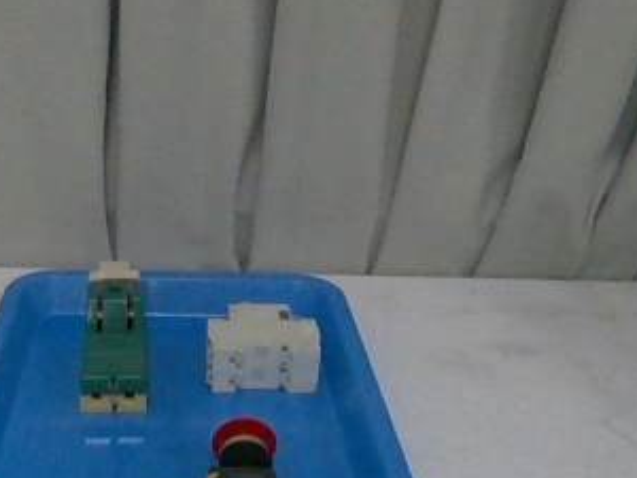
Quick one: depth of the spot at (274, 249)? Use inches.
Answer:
28.9 in
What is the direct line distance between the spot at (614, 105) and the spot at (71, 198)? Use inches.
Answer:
16.9 in
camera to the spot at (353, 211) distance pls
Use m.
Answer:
0.725 m
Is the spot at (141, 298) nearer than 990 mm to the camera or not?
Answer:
Yes
